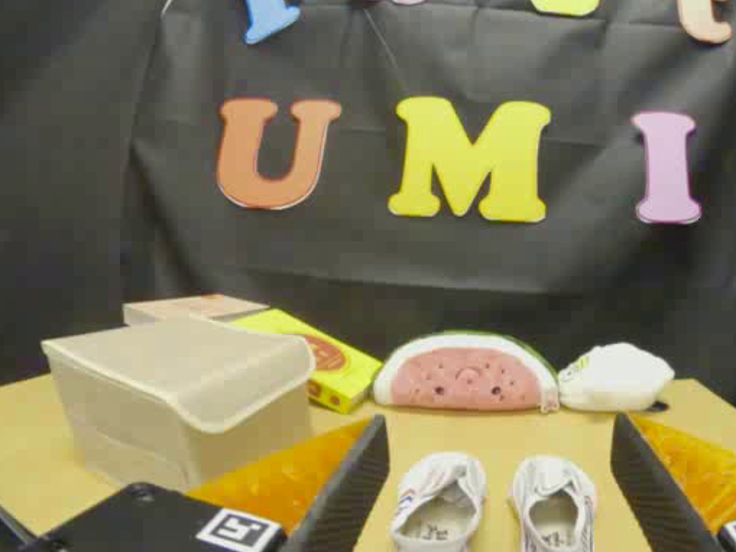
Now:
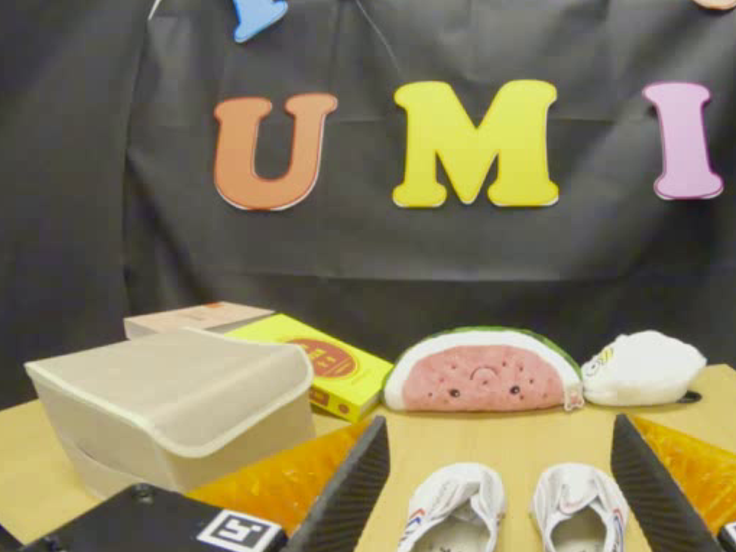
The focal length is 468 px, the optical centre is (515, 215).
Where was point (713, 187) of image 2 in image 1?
[692, 213]
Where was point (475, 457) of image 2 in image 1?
[459, 447]
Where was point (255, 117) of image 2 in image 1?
[260, 118]
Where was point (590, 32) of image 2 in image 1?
[587, 58]
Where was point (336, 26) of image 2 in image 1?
[344, 36]
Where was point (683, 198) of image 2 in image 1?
[662, 222]
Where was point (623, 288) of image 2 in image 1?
[601, 303]
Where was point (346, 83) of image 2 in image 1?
[351, 92]
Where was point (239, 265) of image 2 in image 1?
[236, 260]
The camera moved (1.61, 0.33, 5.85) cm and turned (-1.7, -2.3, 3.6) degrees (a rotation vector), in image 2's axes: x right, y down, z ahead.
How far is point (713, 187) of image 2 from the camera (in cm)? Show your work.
Same point in image 1: (692, 213)
Lens distortion: too large to triangulate
Depth by eye ≈ 96.7 cm
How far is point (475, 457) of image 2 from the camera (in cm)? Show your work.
Same point in image 1: (459, 447)
Lens distortion: too large to triangulate
Depth by eye ≈ 51.6 cm
